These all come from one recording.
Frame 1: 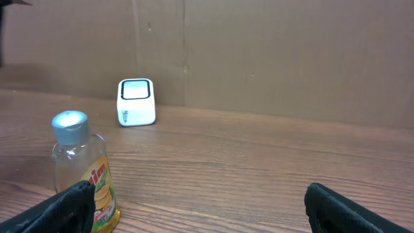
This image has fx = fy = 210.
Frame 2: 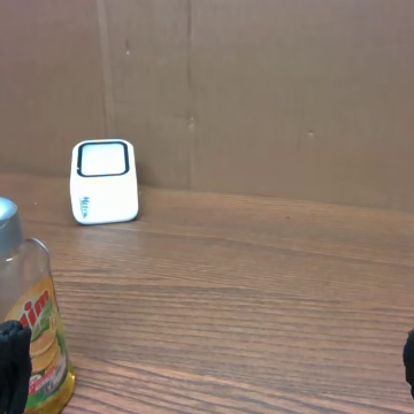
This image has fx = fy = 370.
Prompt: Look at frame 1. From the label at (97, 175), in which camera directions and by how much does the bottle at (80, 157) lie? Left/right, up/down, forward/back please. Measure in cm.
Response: left by 1.0, then up by 2.2, then back by 1.6

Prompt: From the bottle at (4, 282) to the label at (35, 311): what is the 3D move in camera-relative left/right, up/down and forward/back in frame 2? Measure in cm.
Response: right by 1.0, then down by 2.1, then forward by 1.6

